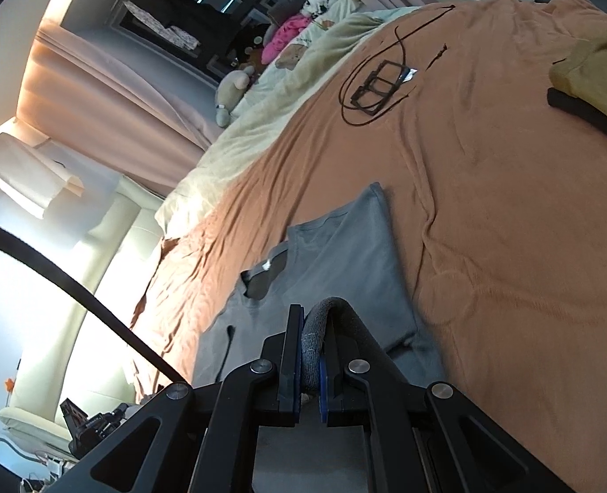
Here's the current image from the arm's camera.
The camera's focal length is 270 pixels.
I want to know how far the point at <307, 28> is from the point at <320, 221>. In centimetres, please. 142 centimetres
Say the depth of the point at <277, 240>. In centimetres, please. 54 centimetres
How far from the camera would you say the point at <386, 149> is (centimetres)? 39 centimetres
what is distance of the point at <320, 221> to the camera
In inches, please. 17 inches
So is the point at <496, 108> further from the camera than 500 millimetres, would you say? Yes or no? no
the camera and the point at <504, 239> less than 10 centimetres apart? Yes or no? no
